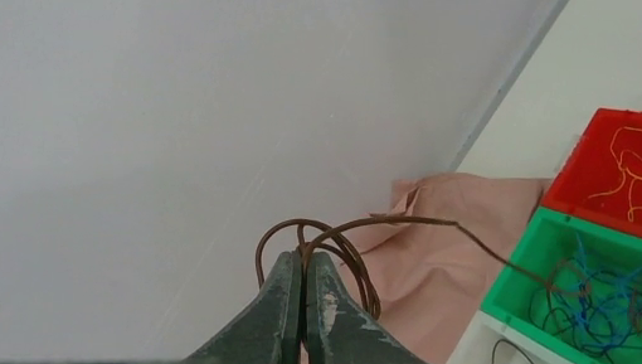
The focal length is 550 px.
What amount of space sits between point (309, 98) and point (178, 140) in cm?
16.6

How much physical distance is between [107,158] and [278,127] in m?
0.20

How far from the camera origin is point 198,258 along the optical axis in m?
0.65

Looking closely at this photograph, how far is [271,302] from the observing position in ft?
0.34

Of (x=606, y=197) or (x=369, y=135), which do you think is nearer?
(x=606, y=197)

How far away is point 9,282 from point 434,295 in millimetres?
475

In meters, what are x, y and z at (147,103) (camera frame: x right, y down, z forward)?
(-0.185, -0.083, 0.578)

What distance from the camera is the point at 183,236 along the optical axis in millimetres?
635

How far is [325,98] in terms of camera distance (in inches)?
26.62

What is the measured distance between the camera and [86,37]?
534mm

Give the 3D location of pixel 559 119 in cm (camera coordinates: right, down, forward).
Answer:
(29.9, -7.9, 68.8)

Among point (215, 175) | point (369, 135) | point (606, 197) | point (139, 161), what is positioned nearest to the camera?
point (606, 197)

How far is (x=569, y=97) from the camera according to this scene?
69.4 cm

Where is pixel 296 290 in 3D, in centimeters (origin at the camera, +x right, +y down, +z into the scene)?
(-0.5, 2.2, 11.1)

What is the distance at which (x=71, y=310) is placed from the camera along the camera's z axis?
23.43 inches

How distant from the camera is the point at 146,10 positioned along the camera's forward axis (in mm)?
554

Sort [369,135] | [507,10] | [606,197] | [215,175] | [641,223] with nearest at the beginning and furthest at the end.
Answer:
[641,223] < [606,197] < [215,175] < [369,135] < [507,10]

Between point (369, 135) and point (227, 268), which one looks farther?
point (369, 135)

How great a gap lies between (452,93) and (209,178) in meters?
0.36

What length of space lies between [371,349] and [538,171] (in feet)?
2.11

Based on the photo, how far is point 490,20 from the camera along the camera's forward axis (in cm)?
76.4

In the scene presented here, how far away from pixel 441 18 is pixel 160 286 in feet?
1.62

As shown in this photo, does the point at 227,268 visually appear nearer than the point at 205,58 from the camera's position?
No
